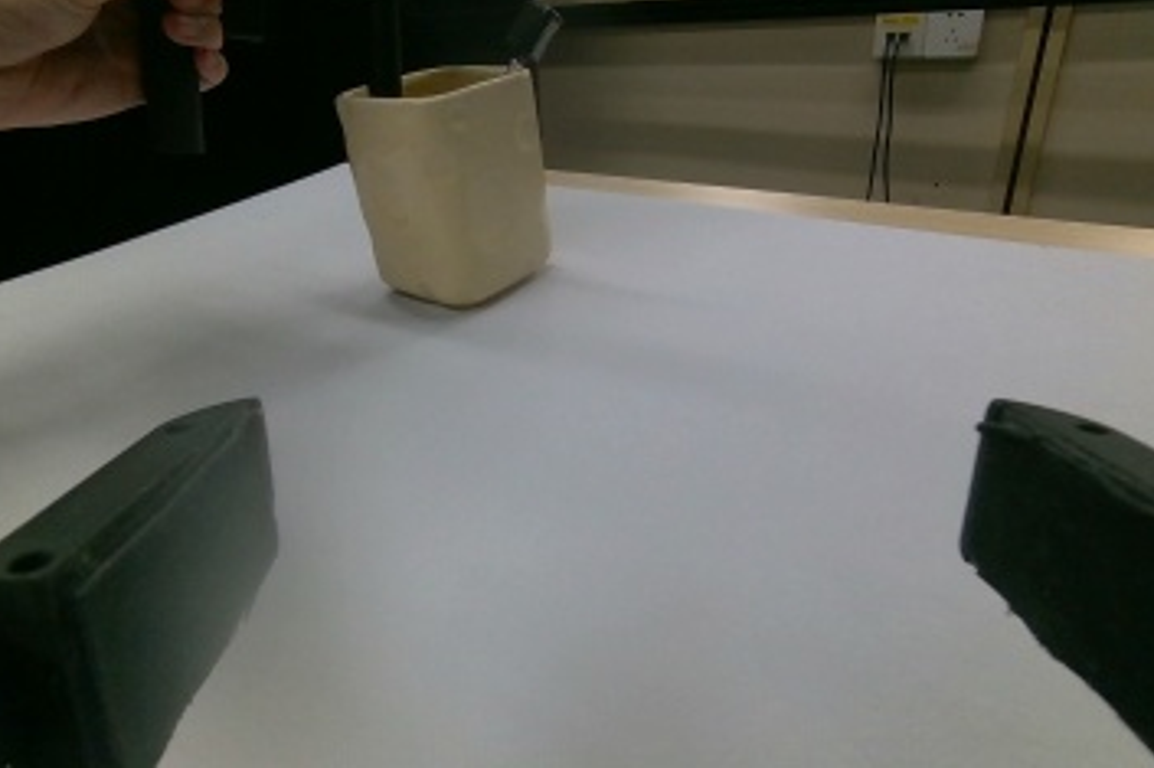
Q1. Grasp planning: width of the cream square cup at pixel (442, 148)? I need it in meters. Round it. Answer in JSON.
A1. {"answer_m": 0.09}

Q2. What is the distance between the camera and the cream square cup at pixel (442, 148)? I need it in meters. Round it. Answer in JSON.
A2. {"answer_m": 0.33}

